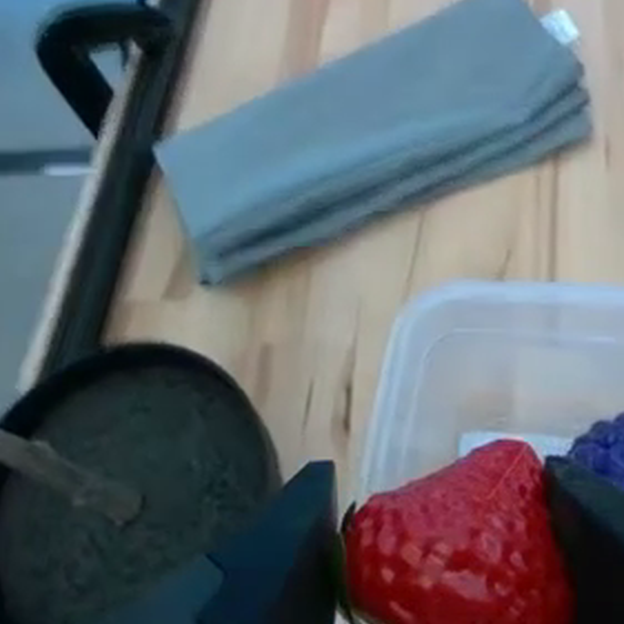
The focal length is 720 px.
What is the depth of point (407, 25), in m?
0.440
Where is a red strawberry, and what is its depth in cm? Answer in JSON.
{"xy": [456, 574], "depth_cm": 8.5}
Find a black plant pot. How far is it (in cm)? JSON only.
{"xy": [145, 414], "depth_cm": 28.3}
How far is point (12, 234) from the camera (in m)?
1.626
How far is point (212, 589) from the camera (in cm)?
6.7
